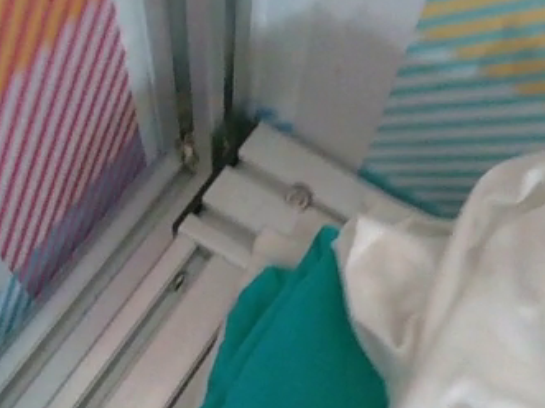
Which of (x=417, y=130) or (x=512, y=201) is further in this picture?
(x=417, y=130)

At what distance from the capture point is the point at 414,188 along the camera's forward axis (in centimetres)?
29.5

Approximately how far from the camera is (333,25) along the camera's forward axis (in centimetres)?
24.9

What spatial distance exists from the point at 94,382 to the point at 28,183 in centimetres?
8.5

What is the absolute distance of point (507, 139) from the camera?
0.240 m

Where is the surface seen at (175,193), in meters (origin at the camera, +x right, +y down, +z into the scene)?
(-0.045, -0.004, 0.307)

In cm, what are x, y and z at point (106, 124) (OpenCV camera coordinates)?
(-6.7, -3.2, 27.2)

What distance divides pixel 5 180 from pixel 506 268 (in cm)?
16.7

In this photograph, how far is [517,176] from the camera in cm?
19.2

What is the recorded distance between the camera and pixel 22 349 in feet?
0.899

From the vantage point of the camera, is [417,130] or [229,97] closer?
[417,130]

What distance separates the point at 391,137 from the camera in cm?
27.7

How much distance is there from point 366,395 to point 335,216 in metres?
0.110

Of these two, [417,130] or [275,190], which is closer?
[417,130]

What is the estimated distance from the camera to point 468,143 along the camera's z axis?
254 mm

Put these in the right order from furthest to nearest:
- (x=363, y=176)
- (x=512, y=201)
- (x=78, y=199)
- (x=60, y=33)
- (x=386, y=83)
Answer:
1. (x=363, y=176)
2. (x=78, y=199)
3. (x=386, y=83)
4. (x=60, y=33)
5. (x=512, y=201)

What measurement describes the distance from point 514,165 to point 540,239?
0.026 m

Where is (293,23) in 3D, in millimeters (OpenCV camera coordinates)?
(9, -70, 260)

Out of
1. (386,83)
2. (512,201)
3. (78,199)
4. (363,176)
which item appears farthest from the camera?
(363,176)

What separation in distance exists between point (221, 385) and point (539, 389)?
9.8 centimetres

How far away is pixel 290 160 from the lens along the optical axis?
309 millimetres

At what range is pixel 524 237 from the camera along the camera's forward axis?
0.185 metres
